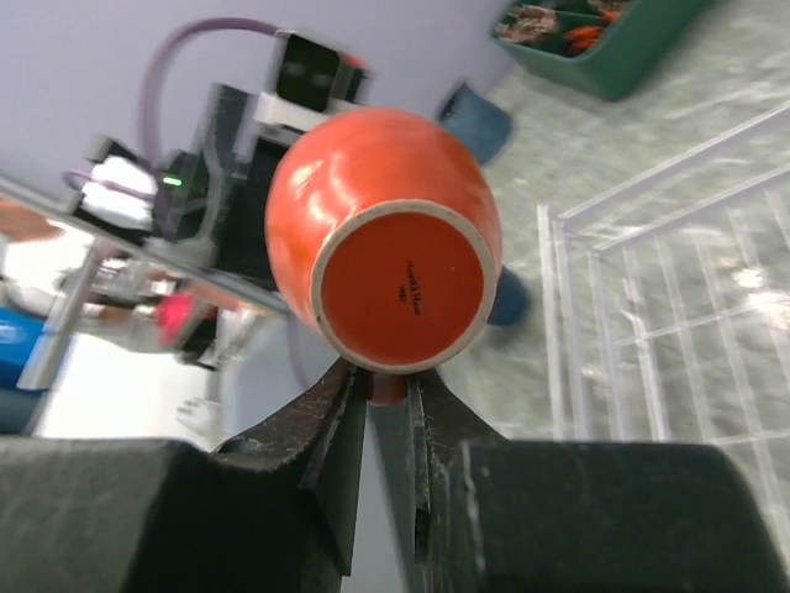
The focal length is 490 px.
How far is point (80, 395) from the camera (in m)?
2.34
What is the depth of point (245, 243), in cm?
26.8
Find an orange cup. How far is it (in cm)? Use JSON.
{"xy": [383, 235], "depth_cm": 9.4}
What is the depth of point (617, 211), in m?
0.49
